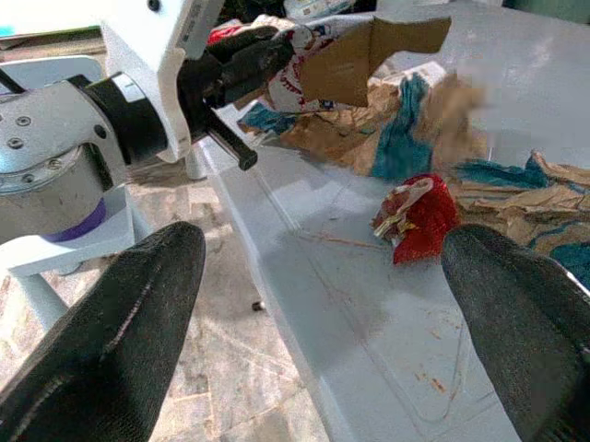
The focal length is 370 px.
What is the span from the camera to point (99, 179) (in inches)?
7.41

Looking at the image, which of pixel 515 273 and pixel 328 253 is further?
pixel 328 253

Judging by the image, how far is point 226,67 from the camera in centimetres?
22.6

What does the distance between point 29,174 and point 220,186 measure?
171mm

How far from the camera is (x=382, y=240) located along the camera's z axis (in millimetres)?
260

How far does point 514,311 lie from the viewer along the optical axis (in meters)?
0.071

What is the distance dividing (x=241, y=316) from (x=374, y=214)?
86.2 centimetres

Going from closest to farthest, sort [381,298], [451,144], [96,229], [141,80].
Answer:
[141,80] < [381,298] < [451,144] < [96,229]

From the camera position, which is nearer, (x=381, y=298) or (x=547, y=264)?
(x=547, y=264)

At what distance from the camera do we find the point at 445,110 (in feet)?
1.114

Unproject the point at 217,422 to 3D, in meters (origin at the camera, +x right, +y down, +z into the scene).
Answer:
(-0.181, 0.480, 0.882)

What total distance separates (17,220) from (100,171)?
41 mm

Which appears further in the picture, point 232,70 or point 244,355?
point 244,355

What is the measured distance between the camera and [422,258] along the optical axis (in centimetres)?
24.6

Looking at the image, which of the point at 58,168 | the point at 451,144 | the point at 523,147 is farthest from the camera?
the point at 523,147

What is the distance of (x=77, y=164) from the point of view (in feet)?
0.546

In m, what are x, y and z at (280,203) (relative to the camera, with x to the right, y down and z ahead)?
(-0.011, -0.011, 0.300)

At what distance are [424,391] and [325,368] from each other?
48mm

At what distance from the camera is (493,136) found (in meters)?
0.381

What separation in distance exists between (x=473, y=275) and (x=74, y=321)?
3.20 inches

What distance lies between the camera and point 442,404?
0.568 ft

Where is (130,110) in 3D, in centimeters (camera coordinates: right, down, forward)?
(-8.3, -5.4, 18.9)

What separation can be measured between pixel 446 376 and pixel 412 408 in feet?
0.083
